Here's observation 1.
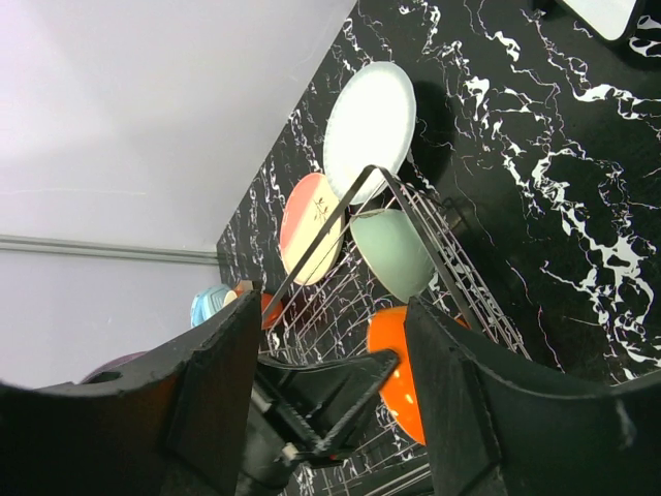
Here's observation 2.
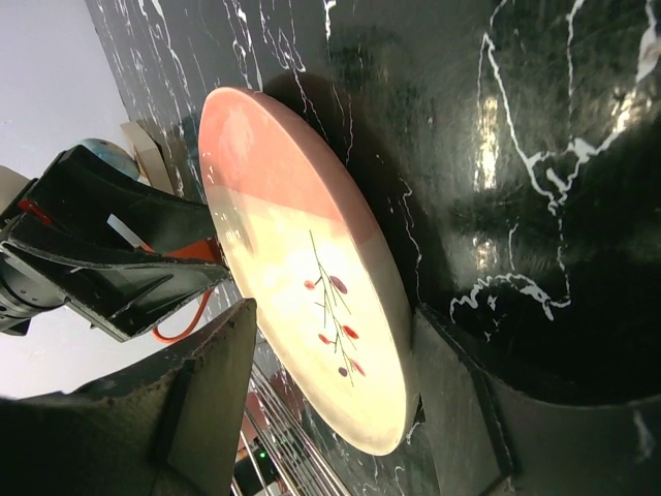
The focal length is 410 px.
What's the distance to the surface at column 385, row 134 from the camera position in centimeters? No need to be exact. Roughly 13cm.
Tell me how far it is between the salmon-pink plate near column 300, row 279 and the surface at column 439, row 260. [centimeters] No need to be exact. 11cm
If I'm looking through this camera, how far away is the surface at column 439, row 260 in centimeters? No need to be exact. Its depth is about 13cm.
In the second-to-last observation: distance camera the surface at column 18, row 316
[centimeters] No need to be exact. Approximately 88cm.
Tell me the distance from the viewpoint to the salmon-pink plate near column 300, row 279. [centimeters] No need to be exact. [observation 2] Maybe 23cm.
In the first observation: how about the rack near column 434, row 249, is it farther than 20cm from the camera yes
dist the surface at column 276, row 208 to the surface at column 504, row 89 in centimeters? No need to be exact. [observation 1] About 56cm apart.
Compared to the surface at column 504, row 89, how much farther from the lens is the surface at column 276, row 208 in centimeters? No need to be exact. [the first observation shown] Around 45cm deeper.
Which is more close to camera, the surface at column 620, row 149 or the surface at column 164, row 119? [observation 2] The surface at column 620, row 149, by the look of it.
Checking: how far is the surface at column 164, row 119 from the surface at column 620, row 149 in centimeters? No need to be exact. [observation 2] It comes to 42cm.
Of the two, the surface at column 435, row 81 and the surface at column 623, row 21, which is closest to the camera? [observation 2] Looks like the surface at column 623, row 21.
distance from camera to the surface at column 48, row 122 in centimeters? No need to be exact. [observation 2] The surface at column 48, row 122 sits about 62cm away.
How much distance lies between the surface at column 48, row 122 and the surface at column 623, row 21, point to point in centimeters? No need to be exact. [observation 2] Straight line: 76cm.
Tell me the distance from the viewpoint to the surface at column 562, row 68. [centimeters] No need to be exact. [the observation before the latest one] The depth is 40cm.
